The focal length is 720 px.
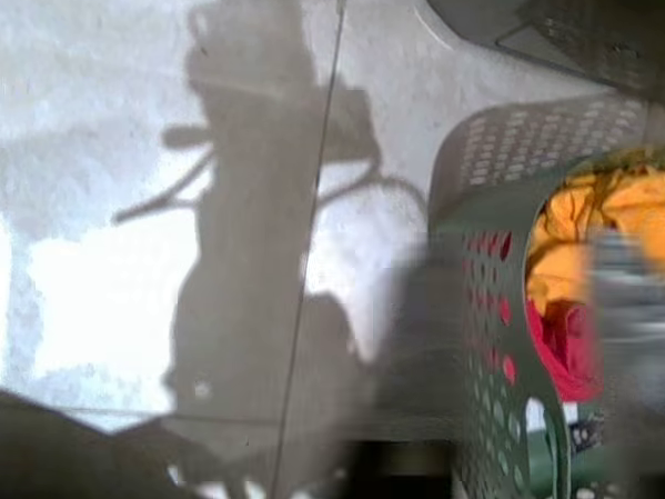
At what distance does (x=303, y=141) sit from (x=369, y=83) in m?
0.084

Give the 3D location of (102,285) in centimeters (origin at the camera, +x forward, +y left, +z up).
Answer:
(67.5, 19.8, -3.2)

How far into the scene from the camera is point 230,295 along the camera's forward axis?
2.258 ft

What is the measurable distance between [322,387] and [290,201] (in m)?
0.181

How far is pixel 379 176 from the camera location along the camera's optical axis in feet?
2.299

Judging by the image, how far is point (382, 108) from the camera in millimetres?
698

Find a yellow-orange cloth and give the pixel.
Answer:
(607, 209)

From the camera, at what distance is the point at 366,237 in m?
0.702

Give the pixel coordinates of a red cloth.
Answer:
(567, 343)

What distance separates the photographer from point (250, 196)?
0.686m

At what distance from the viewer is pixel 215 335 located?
0.689 metres

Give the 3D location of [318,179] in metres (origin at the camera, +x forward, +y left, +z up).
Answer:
(0.694, 0.010, 0.067)

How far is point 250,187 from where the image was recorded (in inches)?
27.01

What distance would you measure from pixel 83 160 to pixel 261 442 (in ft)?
0.984

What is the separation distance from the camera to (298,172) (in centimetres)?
69.1

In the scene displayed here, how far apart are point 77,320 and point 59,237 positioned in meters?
0.074
